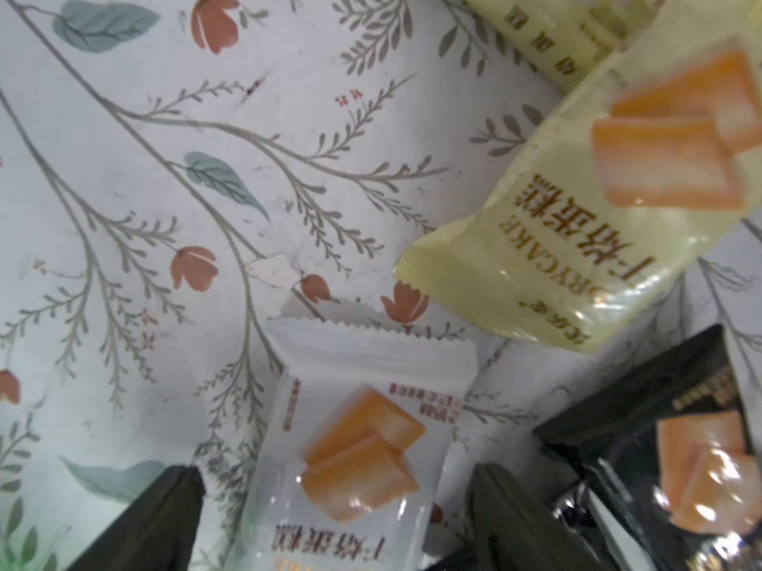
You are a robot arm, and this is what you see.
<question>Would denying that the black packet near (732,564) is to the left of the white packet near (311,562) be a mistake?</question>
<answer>No.</answer>
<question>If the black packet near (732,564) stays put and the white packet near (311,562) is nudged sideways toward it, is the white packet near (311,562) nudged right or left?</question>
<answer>Right.</answer>
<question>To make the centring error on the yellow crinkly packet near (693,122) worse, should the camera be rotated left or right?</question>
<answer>Left.</answer>
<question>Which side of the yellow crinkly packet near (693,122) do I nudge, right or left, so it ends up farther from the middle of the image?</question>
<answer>Left.</answer>
